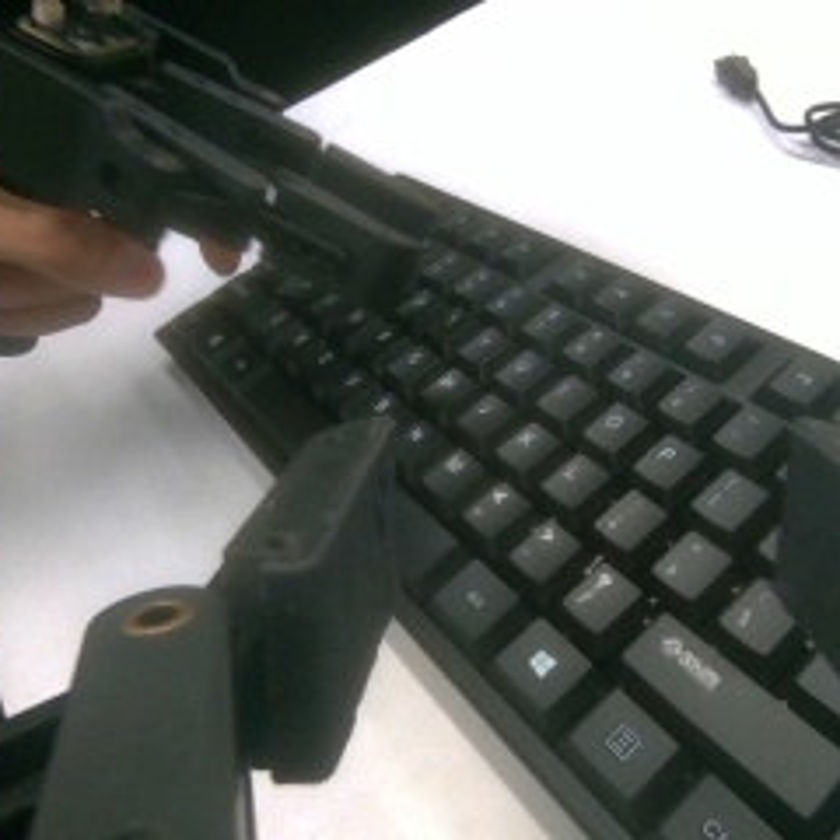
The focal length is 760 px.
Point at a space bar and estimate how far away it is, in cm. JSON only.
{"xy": [775, 754], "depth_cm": 13.9}
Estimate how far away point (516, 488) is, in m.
0.202
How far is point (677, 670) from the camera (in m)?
0.154
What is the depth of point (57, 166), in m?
0.181
